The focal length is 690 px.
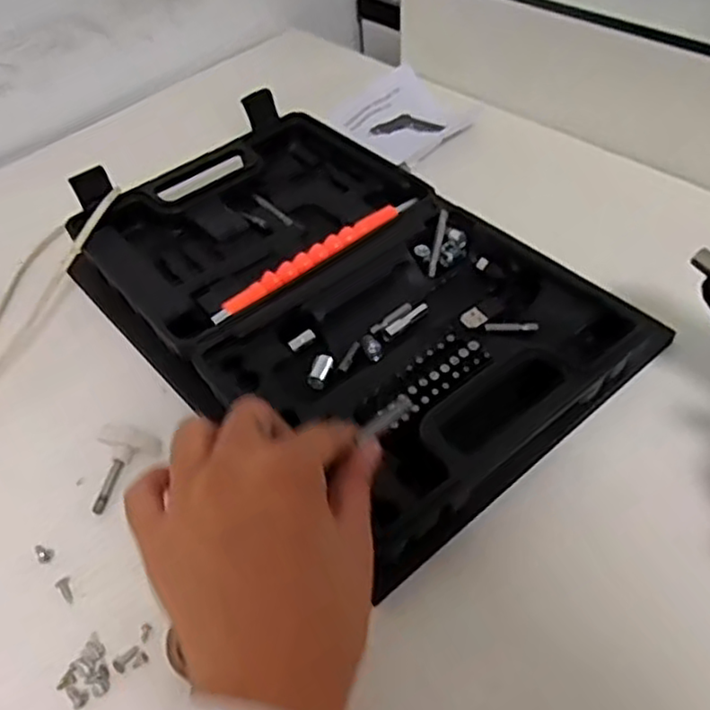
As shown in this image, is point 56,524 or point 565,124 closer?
point 56,524

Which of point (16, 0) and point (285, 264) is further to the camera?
point (16, 0)

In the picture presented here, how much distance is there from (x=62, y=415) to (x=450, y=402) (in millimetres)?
229

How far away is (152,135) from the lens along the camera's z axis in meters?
0.56

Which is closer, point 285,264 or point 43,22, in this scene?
point 285,264

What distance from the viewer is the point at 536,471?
387mm

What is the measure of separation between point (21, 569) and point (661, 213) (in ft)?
1.71

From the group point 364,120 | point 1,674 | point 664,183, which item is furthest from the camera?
point 364,120

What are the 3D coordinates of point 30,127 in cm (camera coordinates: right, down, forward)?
(-28.4, -19.8, 60.4)

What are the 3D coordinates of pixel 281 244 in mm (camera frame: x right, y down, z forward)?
(-51, -77, 482)

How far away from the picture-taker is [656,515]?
0.36 meters

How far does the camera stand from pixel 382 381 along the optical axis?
366 mm

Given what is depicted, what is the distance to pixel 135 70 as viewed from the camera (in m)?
0.64

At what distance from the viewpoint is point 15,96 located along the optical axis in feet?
1.94

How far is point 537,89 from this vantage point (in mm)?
586

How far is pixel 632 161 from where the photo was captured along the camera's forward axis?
1.844 ft

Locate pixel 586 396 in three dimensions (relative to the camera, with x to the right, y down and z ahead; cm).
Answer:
(12.6, 2.3, 37.9)

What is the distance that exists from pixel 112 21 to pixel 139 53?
0.109 feet

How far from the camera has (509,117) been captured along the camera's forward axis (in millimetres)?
615

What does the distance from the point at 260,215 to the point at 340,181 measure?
7.0 cm

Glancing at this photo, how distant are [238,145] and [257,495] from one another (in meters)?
0.37

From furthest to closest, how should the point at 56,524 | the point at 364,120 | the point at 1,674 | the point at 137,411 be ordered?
the point at 364,120
the point at 137,411
the point at 56,524
the point at 1,674

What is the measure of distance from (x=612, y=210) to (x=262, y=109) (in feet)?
1.00
